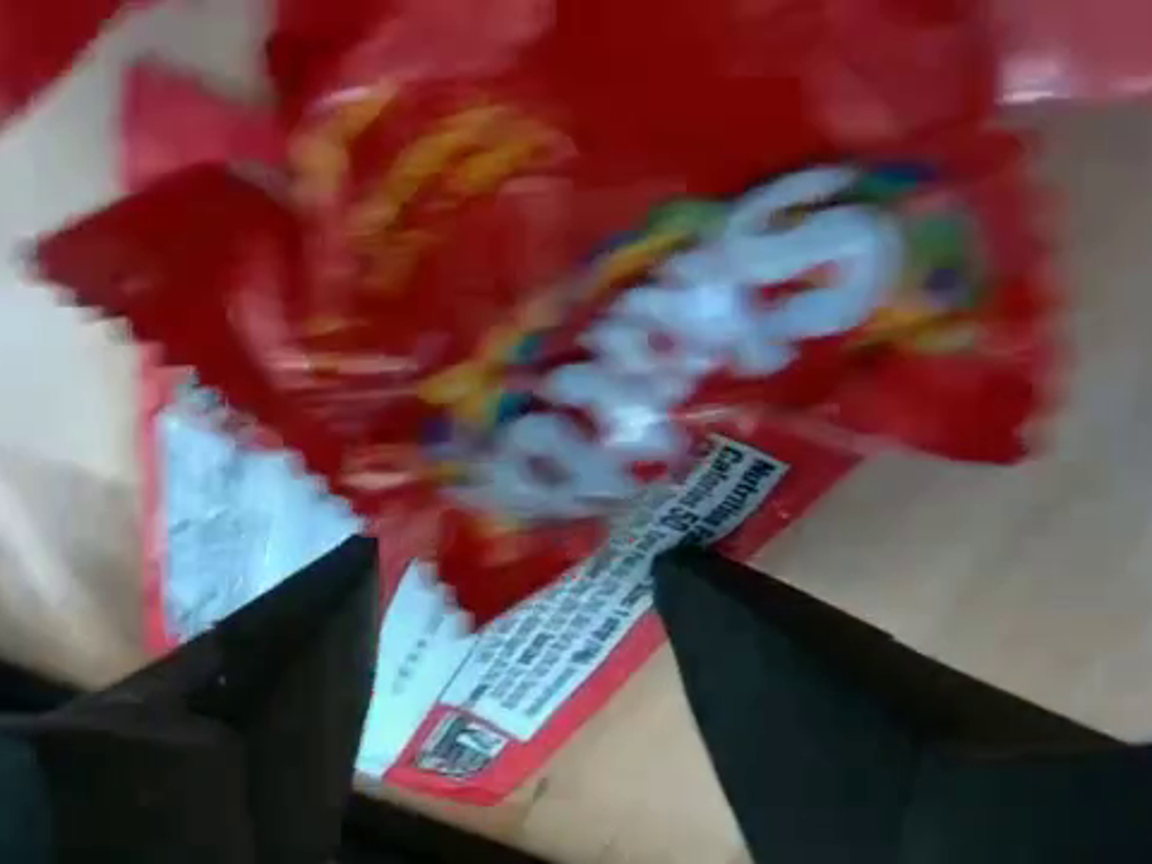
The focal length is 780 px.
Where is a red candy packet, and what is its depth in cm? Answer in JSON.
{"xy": [644, 226], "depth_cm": 7.1}
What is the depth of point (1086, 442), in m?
0.072
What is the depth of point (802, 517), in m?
0.091
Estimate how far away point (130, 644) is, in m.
0.165
